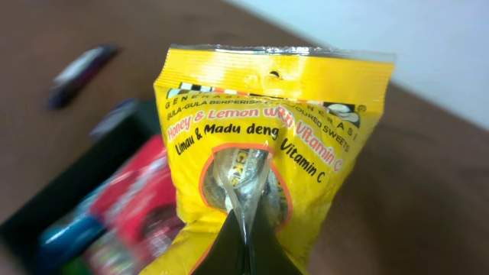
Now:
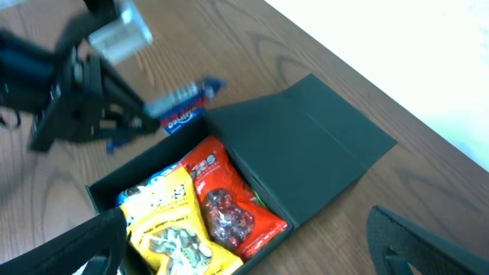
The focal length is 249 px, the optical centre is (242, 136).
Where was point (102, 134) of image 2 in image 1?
moved
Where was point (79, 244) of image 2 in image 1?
on the gripper
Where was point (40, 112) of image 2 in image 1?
moved
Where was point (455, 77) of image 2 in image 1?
[401, 15]
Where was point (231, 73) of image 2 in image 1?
hidden
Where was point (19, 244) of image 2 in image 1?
out of view
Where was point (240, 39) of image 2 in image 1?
[173, 21]
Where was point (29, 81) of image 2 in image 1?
out of view
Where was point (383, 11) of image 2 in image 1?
out of view
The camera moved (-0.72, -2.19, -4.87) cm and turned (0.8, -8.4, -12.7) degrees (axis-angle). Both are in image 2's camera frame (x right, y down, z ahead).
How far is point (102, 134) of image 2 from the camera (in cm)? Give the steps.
In image 1: it moved, so can't triangulate
Estimated depth: about 23.2 cm
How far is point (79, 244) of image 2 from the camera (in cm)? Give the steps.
In image 1: it moves with the camera, so can't triangulate
Estimated depth: about 7.2 cm
